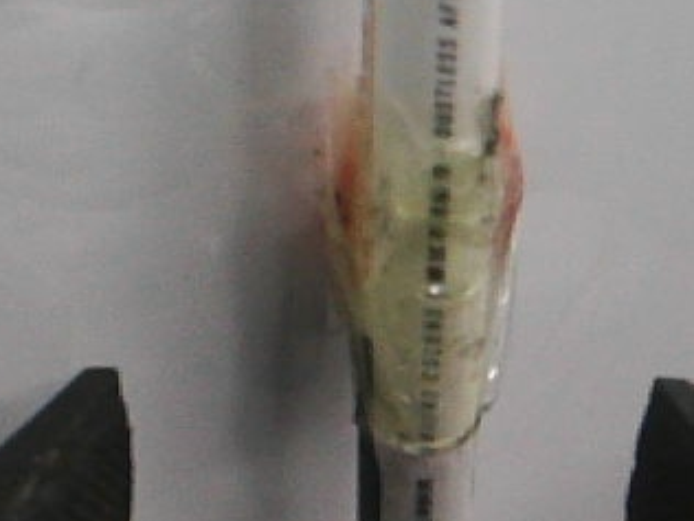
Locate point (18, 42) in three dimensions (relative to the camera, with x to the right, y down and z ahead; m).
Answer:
(-0.033, -0.022, 0.110)

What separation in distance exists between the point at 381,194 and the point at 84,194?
0.033 m

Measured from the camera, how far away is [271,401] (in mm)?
147

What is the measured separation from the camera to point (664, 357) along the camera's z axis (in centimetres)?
18.9

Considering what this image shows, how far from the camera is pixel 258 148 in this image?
12.9cm

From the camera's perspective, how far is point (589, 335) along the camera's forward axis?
0.176 metres

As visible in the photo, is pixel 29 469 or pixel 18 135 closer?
pixel 29 469

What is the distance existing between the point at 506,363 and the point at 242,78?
6.8cm

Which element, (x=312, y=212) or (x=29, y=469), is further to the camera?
(x=312, y=212)

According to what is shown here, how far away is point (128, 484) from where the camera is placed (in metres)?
0.110

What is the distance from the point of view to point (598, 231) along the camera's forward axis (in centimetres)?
16.7

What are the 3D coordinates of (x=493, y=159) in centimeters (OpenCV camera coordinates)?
(1.6, -1.1, 11.8)

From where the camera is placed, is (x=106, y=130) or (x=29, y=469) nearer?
(x=29, y=469)

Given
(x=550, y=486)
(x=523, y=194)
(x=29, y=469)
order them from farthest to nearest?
(x=550, y=486)
(x=523, y=194)
(x=29, y=469)

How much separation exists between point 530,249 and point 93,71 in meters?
0.073

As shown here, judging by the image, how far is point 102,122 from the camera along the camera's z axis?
0.387 ft

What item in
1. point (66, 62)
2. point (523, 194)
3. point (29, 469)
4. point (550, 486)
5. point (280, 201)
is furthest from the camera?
point (550, 486)

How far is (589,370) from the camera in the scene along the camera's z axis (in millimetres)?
180

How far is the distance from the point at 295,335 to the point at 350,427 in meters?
0.020

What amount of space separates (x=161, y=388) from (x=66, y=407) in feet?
0.114

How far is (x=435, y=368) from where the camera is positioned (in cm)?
12.6

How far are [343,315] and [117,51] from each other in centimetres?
4.4

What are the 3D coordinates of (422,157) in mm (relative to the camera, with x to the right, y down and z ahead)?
(8, -11, 114)
